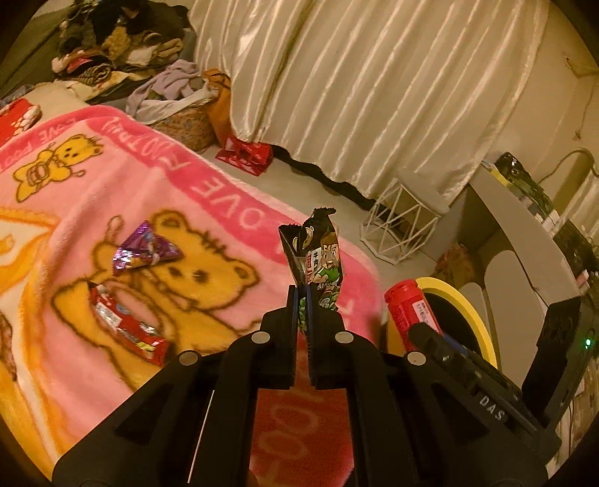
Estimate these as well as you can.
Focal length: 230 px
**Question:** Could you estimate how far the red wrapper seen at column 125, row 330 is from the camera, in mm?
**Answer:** 137 mm

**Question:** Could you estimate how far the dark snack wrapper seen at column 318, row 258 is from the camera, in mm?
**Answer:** 130 mm

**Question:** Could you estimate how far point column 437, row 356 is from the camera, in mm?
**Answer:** 124 mm

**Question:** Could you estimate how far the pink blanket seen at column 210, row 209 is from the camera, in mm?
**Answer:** 279 mm

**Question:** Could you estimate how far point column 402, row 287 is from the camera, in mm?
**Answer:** 179 mm

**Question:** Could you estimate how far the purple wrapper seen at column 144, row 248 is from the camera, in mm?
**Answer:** 193 mm

